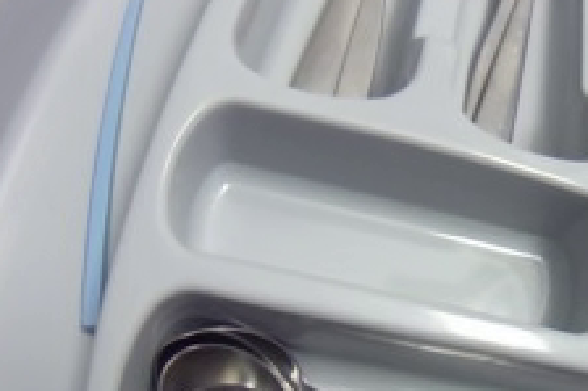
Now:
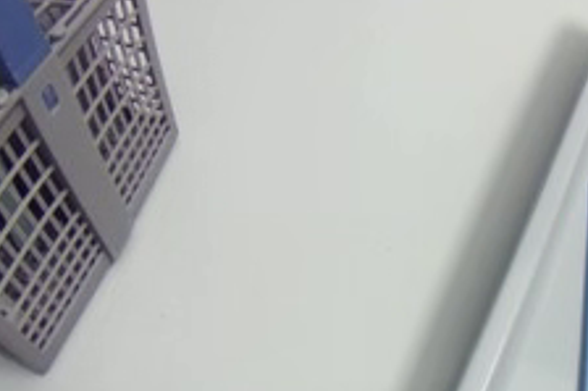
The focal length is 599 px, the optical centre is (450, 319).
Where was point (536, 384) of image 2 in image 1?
[48, 155]
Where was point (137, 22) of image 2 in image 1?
out of view
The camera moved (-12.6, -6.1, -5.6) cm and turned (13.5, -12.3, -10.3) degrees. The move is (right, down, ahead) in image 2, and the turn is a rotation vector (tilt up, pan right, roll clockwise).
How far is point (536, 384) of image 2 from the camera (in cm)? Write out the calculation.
Same point in image 1: (48, 155)
Lens distortion: too large to triangulate
Estimated depth ≈ 25.4 cm
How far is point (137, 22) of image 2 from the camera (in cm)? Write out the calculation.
Same point in image 1: out of view, so can't triangulate
Estimated depth ≈ 19.7 cm
